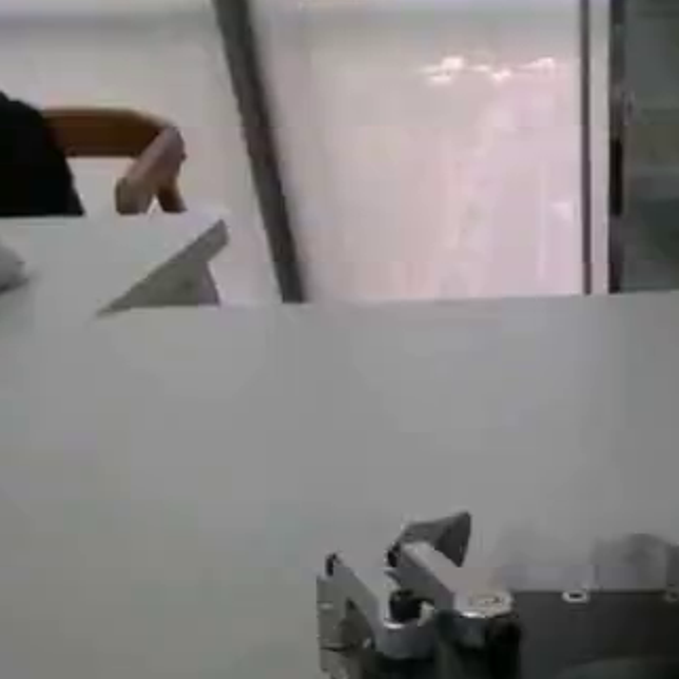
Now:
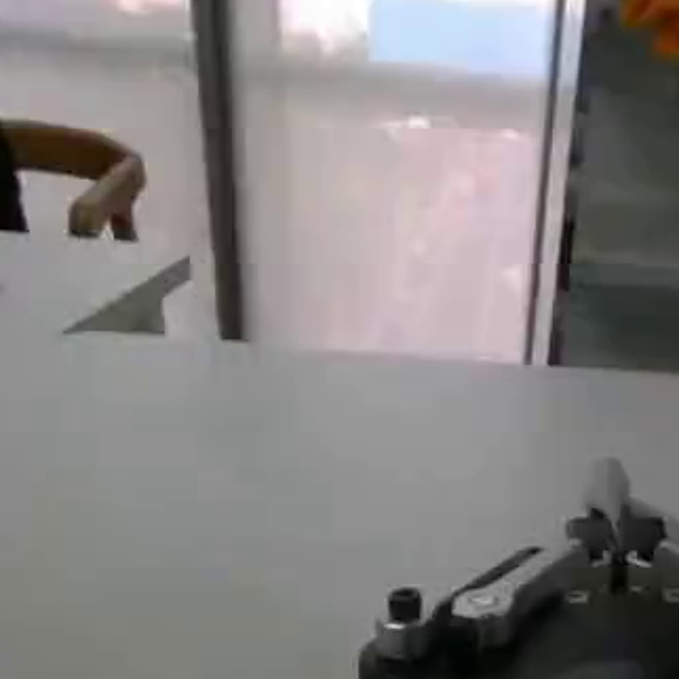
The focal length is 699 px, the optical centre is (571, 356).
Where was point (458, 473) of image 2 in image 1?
[510, 425]
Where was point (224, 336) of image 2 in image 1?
[287, 299]
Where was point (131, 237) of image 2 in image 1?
[179, 208]
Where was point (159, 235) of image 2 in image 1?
[205, 202]
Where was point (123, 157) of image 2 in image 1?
[161, 130]
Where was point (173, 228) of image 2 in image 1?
[220, 194]
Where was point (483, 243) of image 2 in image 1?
[530, 175]
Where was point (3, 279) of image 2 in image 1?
[39, 266]
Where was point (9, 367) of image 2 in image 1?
[45, 356]
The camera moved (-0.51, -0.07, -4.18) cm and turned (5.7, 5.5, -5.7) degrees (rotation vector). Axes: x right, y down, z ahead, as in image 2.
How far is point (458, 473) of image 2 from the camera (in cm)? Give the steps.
In image 1: (510, 425)
Lens distortion: small
Corrected for the turn = (510, 425) rotated by (-5.7, -5.5, 5.7) degrees = (430, 488)
Shift in x = 430 - 458 = -28 px
Pixels from centre = 430 - 571 = -141 px
Depth = (focal length * move right - pixels from centre * move ahead) / shift = (699 * (-0.51) - (-141) * (-4.18)) / (-28) = (-356.49 - 589.38) / (-28) = -945.87 / (-28) = 33.8 cm
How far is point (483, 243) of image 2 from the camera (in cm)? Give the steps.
In image 1: (530, 175)
Lens distortion: small
Corrected for the turn = (530, 175) rotated by (-5.7, -5.5, 5.7) degrees = (478, 240)
Shift in x = 478 - 483 = -5 px, too small to triangulate
Estimated depth ~ 158.4 cm
